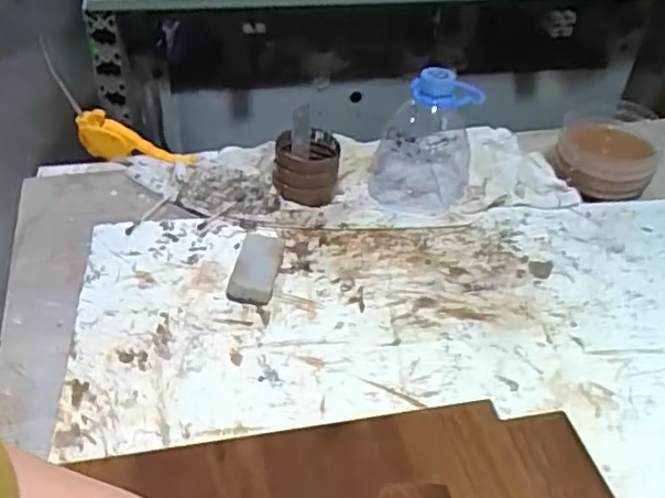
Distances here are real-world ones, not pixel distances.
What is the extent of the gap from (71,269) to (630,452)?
0.483 meters

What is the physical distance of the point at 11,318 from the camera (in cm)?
56.2

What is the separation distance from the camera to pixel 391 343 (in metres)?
0.555

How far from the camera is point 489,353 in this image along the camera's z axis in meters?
0.555

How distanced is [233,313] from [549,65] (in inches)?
56.35

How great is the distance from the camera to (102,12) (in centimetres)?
123.9

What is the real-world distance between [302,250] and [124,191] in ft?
0.685

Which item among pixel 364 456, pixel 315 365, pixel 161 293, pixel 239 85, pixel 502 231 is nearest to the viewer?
pixel 364 456

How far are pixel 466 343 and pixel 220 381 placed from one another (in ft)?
0.656

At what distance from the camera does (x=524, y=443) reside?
39.1cm

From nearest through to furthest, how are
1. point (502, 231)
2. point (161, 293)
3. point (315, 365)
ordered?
point (315, 365)
point (161, 293)
point (502, 231)

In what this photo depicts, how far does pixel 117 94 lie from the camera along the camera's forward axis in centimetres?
137.3

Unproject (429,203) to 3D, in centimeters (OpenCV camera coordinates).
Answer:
(9.8, -4.6, 69.8)

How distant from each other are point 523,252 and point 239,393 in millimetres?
308

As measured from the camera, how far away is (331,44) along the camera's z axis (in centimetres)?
179.9

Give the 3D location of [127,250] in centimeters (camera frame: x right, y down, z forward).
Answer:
(-19.1, 0.2, 62.9)

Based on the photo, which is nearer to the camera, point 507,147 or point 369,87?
point 507,147

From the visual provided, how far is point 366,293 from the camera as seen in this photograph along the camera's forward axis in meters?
0.599

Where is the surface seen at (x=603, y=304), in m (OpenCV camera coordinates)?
(0.235, 0.048, 0.601)

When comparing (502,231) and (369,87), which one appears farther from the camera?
(369,87)

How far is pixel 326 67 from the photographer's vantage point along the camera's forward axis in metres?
1.883

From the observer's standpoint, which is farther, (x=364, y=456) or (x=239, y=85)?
(x=239, y=85)

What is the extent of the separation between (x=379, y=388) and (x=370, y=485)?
178mm
